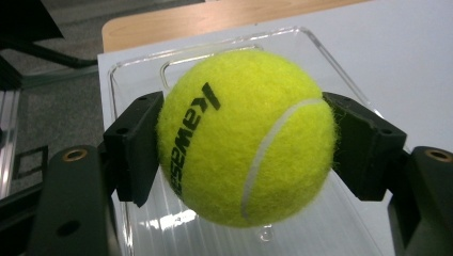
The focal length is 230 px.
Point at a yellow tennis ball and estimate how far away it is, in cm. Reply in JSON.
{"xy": [240, 139], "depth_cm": 7.1}
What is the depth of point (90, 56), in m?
1.208
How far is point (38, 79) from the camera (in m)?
1.098
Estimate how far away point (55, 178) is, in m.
0.063
